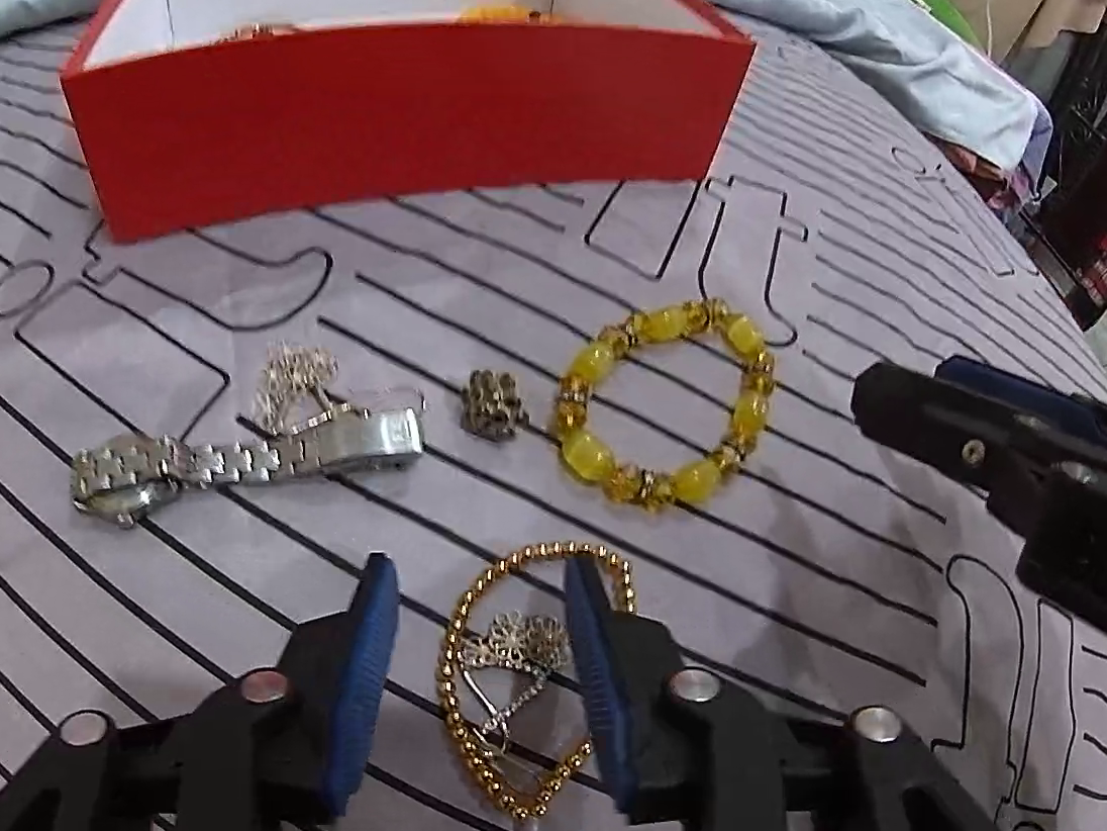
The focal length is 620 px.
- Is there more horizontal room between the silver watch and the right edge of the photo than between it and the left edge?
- yes
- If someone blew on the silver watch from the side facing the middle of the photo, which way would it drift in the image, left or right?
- left
